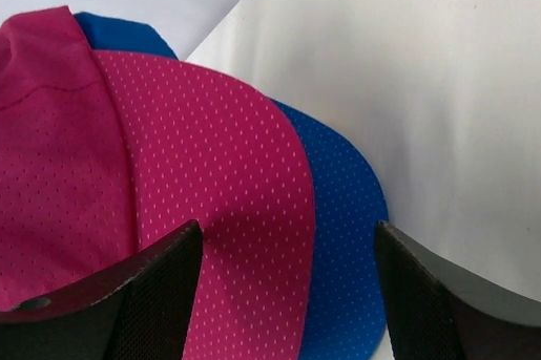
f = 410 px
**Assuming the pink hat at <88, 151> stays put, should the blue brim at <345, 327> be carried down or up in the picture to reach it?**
Up.

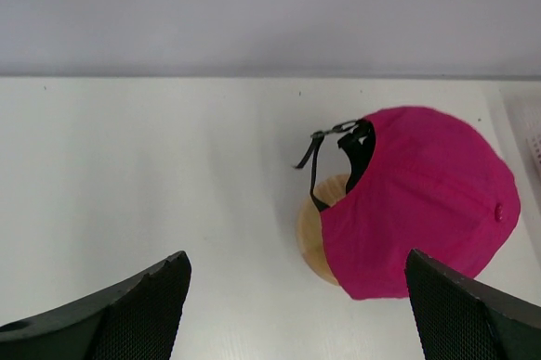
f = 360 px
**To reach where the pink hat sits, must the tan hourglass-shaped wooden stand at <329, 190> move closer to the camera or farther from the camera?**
Closer.

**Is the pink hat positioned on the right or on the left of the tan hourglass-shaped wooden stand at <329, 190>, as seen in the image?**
Right.

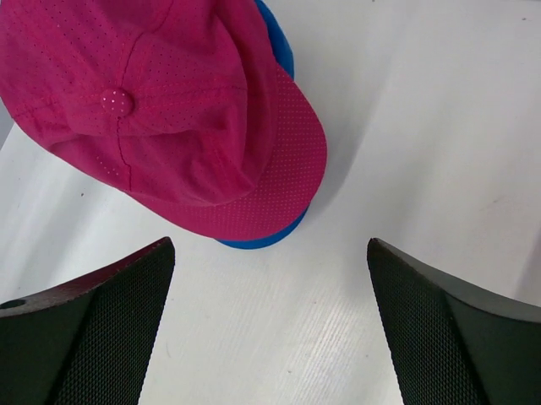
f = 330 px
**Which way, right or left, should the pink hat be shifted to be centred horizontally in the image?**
Right.

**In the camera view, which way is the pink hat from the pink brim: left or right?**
Left.

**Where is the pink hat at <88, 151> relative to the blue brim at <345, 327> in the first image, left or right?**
Left.

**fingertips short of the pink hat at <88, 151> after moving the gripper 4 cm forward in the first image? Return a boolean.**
False

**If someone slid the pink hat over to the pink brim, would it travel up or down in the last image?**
Down.

